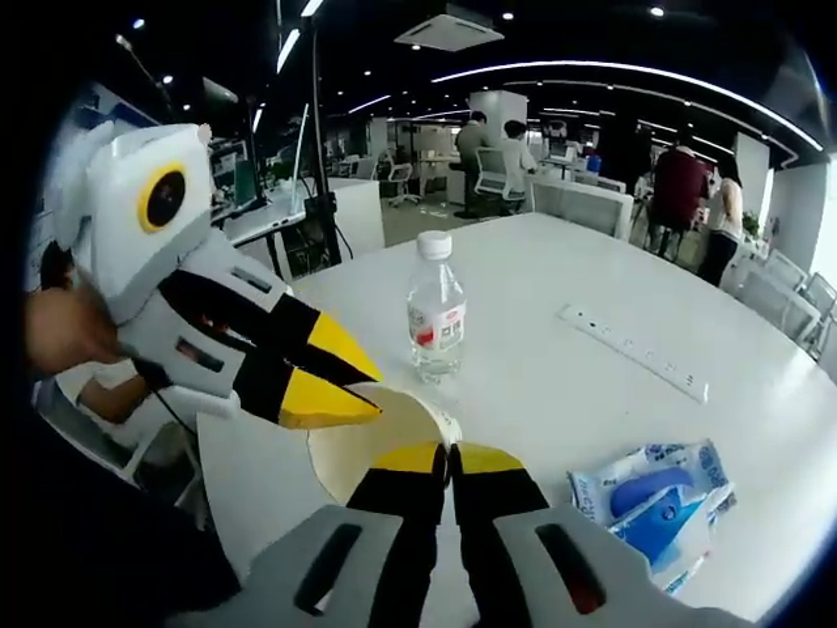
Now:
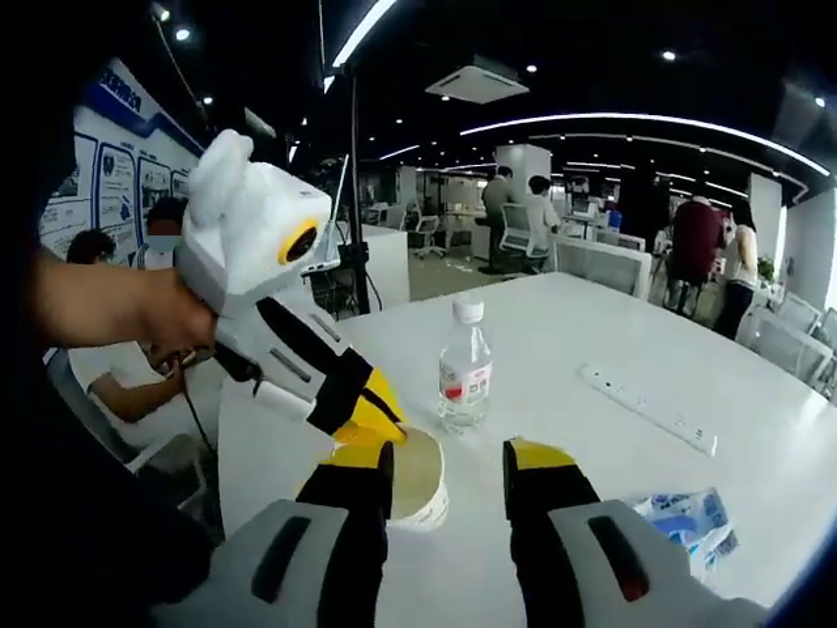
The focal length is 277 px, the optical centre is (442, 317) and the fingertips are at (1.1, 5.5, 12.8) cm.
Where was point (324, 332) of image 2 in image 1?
[250, 287]
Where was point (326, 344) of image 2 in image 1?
[251, 302]
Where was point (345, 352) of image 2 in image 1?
[279, 304]
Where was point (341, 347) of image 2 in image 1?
[273, 298]
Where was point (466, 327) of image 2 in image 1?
[433, 265]
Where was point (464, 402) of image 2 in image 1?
[437, 347]
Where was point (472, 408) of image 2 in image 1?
[446, 354]
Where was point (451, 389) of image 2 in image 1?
[422, 334]
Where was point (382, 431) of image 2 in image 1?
[335, 411]
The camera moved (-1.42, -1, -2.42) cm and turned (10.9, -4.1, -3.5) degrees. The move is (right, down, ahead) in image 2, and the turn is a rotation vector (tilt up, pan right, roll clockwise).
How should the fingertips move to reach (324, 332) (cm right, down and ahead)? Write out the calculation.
Match in image 1: (250, 287)
Lens distortion: too large to triangulate
Estimated depth ≈ 16.3 cm
Right of the camera ≈ -7.4 cm
Down from the camera ≈ 1.0 cm
Offset = (right, down, depth) - fingertips = (-7.4, 1.0, 16.3) - (1.1, 5.5, 12.8) = (-8.5, -4.5, 3.5) cm
Between the fingers? no
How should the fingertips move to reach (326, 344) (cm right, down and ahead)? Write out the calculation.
Match in image 1: (251, 302)
Lens distortion: too large to triangulate
Estimated depth ≈ 15.7 cm
Right of the camera ≈ -7.0 cm
Down from the camera ≈ 1.7 cm
Offset = (right, down, depth) - fingertips = (-7.0, 1.7, 15.7) - (1.1, 5.5, 12.8) = (-8.1, -3.8, 2.9) cm
Between the fingers? no
